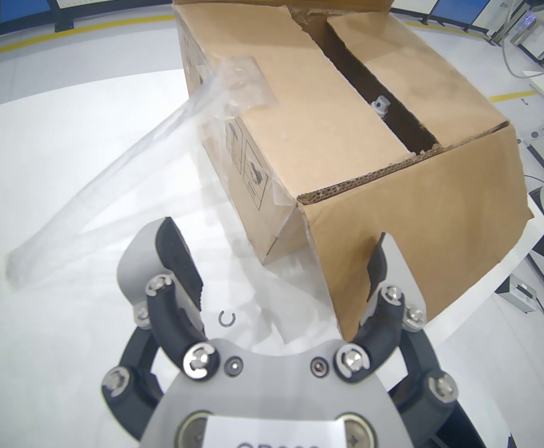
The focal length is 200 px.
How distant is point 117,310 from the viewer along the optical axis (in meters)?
0.21

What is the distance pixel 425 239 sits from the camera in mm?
138

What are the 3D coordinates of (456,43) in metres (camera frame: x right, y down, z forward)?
(2.809, -2.841, 2.793)

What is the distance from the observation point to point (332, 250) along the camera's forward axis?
111 millimetres

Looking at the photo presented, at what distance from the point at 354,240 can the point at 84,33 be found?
233.8 centimetres

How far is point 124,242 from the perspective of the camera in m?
0.24

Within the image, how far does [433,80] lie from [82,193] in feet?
1.41

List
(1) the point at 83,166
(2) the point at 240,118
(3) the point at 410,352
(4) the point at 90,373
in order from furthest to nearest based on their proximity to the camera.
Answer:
1. (1) the point at 83,166
2. (4) the point at 90,373
3. (2) the point at 240,118
4. (3) the point at 410,352

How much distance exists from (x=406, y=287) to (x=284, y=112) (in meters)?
0.12

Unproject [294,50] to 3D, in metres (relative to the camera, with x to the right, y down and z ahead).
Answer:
(0.013, -0.143, 0.161)

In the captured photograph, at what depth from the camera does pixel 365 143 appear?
5.33 inches

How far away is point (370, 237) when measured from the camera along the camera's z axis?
0.390 feet

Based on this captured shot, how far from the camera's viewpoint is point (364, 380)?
5.8 cm

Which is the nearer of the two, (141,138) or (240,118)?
(240,118)

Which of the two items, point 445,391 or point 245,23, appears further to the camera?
point 245,23

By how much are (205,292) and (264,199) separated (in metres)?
0.15

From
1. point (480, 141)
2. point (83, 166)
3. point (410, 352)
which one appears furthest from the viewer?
point (83, 166)

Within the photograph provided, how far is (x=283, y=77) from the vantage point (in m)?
0.14

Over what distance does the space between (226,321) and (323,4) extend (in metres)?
0.38

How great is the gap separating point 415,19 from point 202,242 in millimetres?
4362

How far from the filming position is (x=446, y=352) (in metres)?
0.91

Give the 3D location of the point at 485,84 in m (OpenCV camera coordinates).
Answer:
(2.766, -1.863, 2.378)

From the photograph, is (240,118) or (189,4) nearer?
(240,118)
